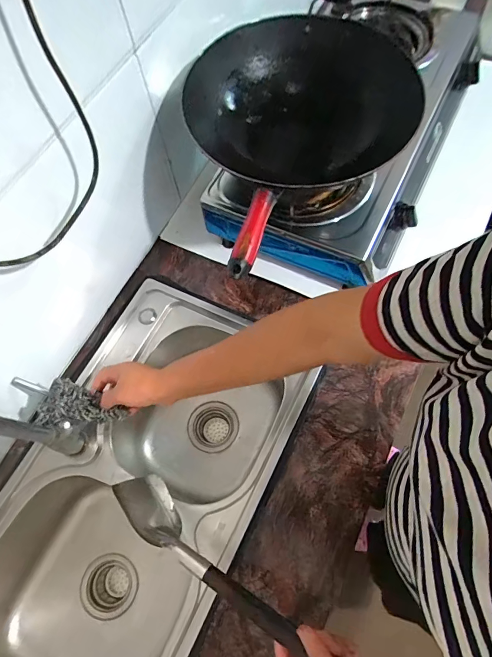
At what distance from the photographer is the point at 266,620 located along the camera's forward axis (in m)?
0.403

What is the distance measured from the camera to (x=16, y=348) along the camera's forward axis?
62.6 cm

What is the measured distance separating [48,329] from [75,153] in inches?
11.40

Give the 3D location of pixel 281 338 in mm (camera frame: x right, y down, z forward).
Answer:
(40, 13, 431)

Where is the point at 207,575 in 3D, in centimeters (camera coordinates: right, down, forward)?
(-4.7, 30.2, 43.9)

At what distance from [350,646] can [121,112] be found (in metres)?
0.806

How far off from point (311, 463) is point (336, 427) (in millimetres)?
74

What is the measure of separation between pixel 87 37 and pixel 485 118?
0.852 meters

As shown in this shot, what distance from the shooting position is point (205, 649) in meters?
0.502

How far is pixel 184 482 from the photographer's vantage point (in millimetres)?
744

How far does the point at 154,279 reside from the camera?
77.3cm

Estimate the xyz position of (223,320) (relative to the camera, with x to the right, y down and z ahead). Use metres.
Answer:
(-0.043, -0.011, 0.738)

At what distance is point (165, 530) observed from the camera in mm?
491

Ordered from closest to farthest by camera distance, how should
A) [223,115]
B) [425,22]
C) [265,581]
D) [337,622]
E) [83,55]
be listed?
[265,581] < [83,55] < [223,115] < [425,22] < [337,622]

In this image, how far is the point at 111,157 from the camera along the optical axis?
68.5 centimetres

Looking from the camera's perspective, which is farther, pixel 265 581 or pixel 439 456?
pixel 265 581

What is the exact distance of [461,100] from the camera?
0.822 meters

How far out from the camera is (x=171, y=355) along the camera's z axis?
76.3 centimetres

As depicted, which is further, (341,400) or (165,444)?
(165,444)

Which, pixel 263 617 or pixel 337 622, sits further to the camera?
pixel 337 622

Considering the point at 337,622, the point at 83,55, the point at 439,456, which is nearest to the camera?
the point at 439,456

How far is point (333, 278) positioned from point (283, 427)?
0.958 feet

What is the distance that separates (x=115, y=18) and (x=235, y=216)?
0.304 m
